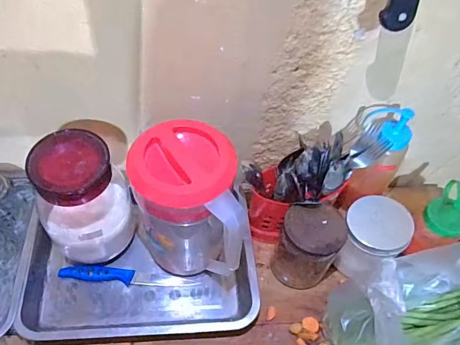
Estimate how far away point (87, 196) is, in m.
0.515
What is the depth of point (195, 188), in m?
0.477
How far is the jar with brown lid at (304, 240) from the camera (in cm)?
57.1
